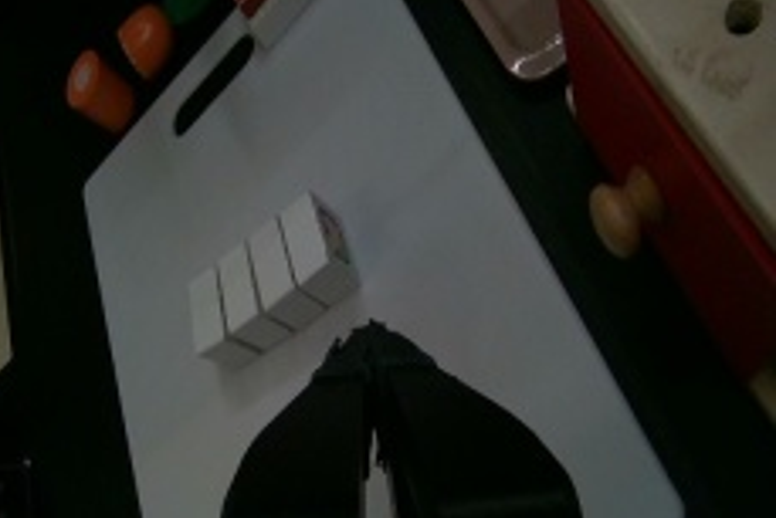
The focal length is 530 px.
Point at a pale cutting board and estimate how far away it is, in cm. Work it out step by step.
Location: (354, 110)
Endpoints: (127, 428), (516, 214)
Size in the image = √((516 - 127)² + (428 - 214)²) = 444 px
True size ≈ 27.9 cm
Distance from the camera = focal length · true size / size in the image = 530 · 27.9 / 444 = 33.3 cm
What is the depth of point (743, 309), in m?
0.175
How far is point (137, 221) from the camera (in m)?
0.414
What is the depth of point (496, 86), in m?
0.295
